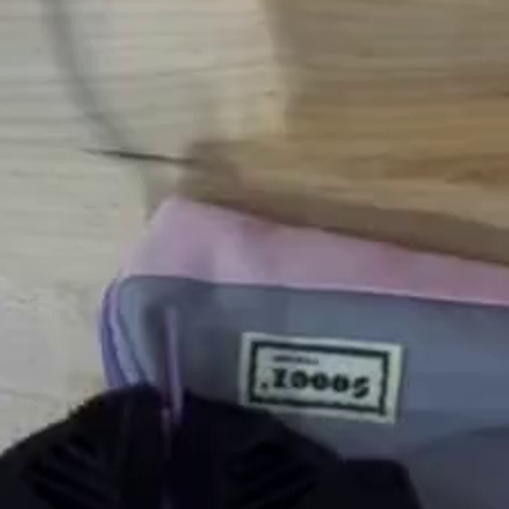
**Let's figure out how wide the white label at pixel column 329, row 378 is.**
0.019 m

